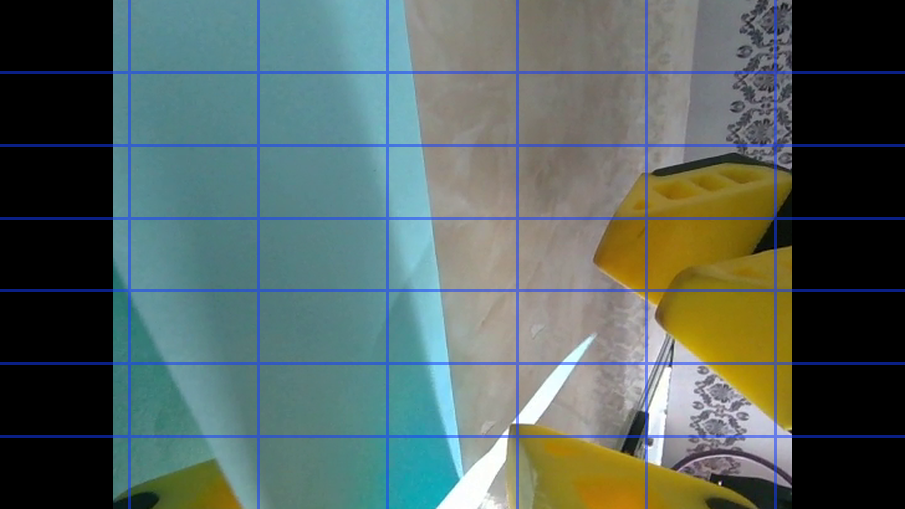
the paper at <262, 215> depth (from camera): 8.7 centimetres
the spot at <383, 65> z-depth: 11.4 centimetres
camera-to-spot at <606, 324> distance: 34.3 centimetres
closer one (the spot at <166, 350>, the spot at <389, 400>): the spot at <166, 350>
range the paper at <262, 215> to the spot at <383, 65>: 4.9 centimetres
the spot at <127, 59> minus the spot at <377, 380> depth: -5.5 centimetres
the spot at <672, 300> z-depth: 11.4 centimetres
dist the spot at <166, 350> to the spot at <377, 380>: 5.7 centimetres
